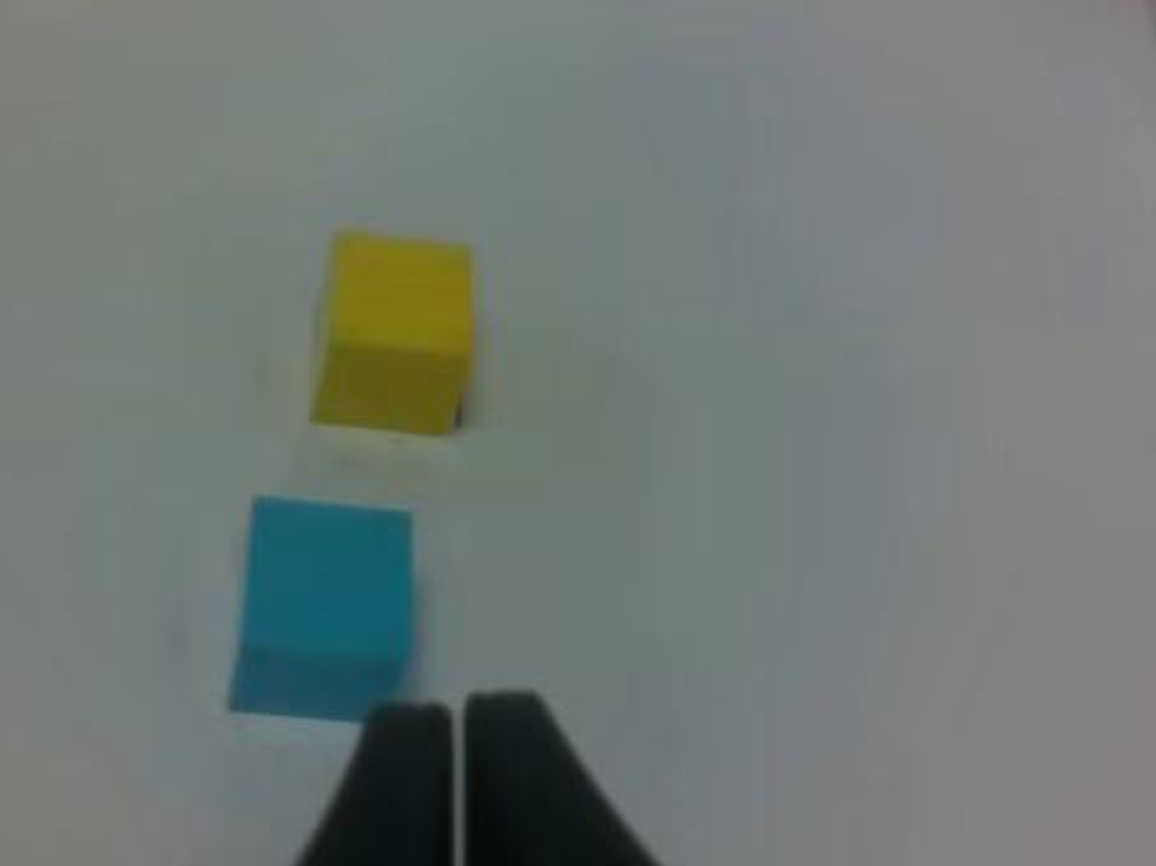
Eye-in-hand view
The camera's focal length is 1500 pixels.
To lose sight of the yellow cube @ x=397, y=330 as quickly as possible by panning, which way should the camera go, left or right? Right.
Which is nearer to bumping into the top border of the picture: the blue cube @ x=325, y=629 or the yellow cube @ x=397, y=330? The yellow cube.
